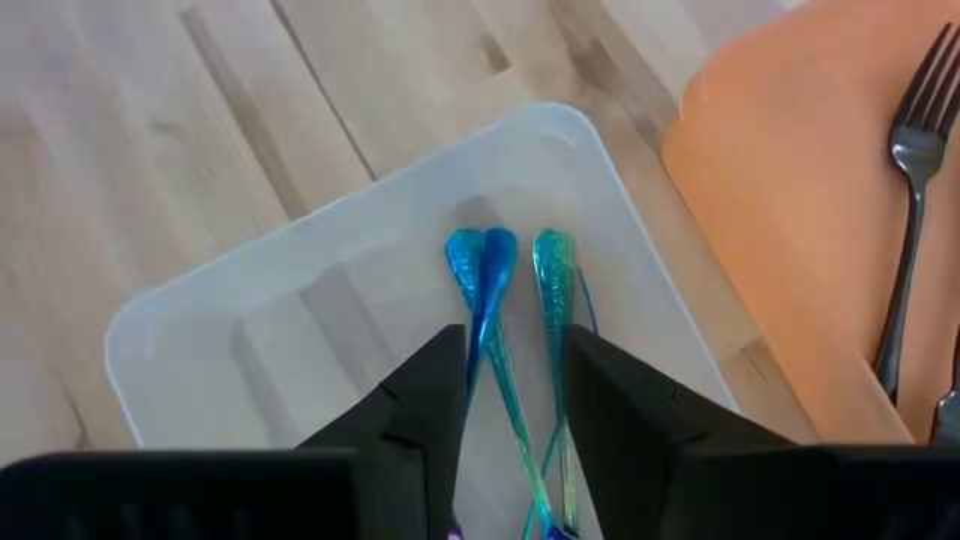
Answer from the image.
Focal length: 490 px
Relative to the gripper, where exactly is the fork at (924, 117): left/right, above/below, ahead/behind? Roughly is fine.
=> 199 mm right; 41 mm up; 143 mm forward.
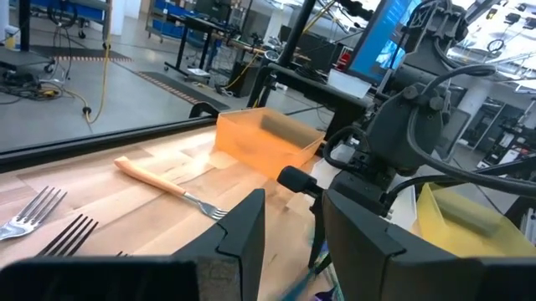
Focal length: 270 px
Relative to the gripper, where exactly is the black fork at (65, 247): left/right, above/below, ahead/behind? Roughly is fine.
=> 197 mm left; 109 mm down; 104 mm forward.
